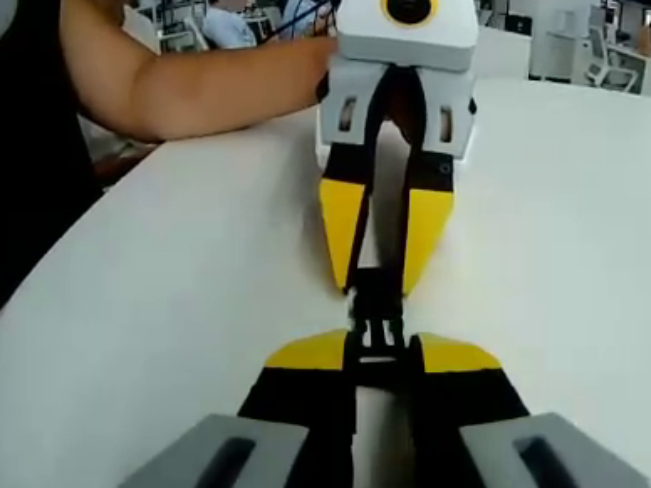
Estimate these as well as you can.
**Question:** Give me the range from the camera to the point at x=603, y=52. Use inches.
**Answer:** 77.9 inches

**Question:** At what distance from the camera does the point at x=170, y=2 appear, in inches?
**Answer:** 159.2 inches

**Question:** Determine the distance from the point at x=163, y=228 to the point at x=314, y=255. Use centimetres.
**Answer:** 10.3 centimetres

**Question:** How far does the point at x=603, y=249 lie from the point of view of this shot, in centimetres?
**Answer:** 15.8 centimetres

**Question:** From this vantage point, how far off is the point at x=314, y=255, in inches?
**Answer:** 7.3 inches

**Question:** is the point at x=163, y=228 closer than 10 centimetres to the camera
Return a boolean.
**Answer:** False

